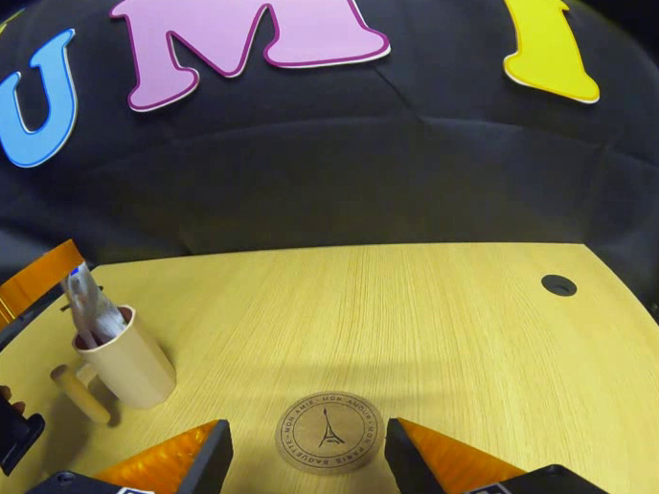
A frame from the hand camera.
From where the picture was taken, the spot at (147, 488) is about 5.8 cm away.
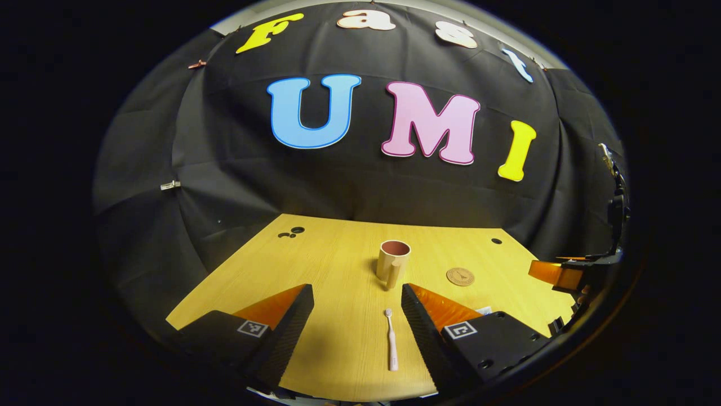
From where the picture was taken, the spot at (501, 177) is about 57.1 cm away.
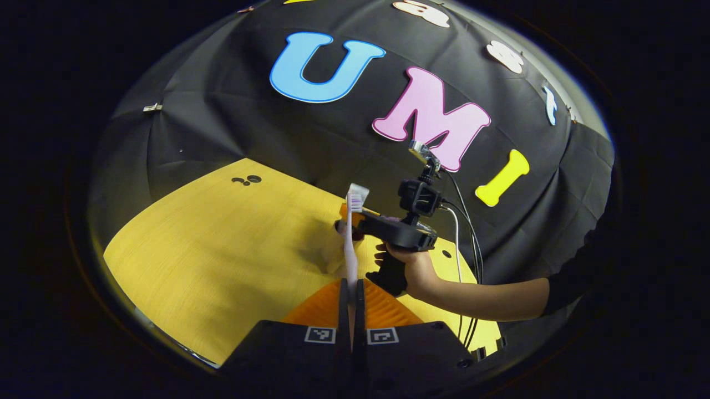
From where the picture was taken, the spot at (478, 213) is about 65.9 cm away.
